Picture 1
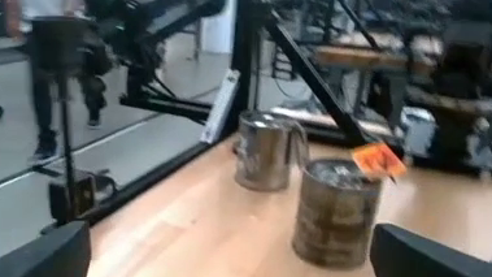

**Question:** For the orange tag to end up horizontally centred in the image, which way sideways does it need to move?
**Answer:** Left

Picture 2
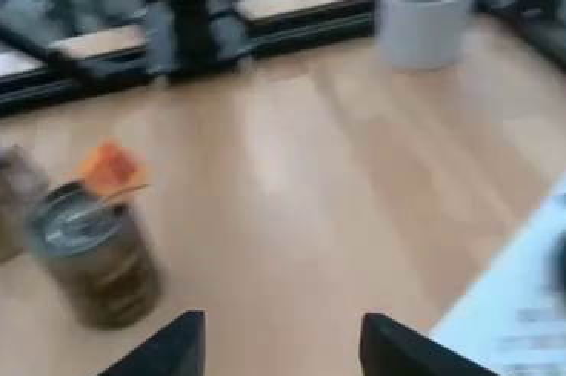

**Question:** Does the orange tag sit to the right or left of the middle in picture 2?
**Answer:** Left

